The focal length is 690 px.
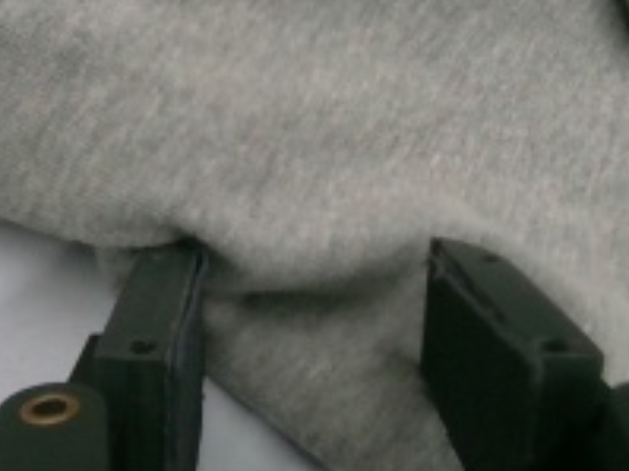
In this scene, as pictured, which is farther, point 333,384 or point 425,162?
point 425,162

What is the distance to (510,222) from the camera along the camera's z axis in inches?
4.59

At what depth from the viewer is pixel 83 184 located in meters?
0.087

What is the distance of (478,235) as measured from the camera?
4.19 inches

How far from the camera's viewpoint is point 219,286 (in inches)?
3.68

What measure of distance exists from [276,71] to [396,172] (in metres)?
0.024

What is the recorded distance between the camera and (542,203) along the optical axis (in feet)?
0.414

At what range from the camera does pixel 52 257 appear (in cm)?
10.7

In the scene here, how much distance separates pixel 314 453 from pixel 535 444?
1.35 inches

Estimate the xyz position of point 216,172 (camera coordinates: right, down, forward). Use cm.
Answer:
(-1.4, -0.9, 9.3)

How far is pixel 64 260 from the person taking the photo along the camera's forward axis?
10.5 cm

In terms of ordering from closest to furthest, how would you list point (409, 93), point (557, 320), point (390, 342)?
point (557, 320) < point (390, 342) < point (409, 93)

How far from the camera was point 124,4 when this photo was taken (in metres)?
0.097

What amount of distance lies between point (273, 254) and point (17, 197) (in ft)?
0.113

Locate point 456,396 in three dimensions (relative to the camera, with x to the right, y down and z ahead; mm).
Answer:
(17, 20, 86)

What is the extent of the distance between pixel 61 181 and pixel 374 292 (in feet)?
0.150

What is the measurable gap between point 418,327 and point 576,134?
65 millimetres

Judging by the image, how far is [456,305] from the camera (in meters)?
0.086

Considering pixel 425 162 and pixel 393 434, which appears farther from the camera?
pixel 425 162

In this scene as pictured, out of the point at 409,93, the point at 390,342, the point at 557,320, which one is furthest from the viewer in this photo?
the point at 409,93

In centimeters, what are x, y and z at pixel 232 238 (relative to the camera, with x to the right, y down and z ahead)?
(-1.1, 0.0, 9.1)

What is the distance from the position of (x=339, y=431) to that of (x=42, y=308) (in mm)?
50

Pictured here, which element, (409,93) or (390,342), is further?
(409,93)
